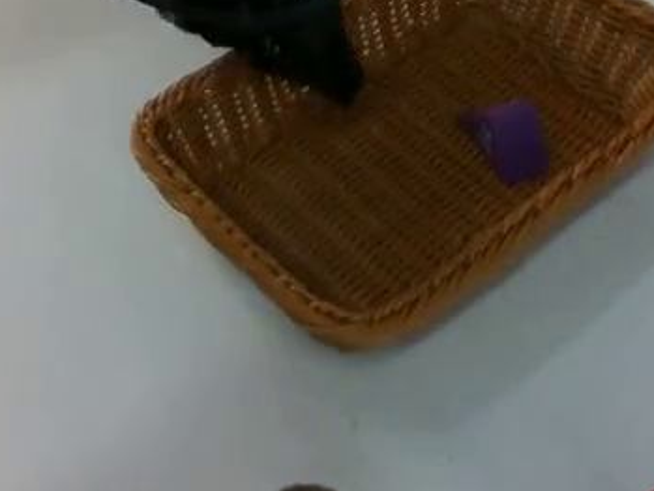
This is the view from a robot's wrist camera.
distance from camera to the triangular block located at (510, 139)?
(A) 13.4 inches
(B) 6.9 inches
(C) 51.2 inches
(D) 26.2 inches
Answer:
(D)
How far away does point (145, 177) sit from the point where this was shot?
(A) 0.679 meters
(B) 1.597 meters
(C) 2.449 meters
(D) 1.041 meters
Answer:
(A)
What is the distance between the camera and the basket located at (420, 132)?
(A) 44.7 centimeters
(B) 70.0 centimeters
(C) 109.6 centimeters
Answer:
(B)
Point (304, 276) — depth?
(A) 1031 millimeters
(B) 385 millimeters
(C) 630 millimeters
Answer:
(C)
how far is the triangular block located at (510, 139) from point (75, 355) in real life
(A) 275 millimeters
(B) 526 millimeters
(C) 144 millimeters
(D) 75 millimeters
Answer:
(A)
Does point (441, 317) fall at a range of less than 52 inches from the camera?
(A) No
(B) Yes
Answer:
(B)
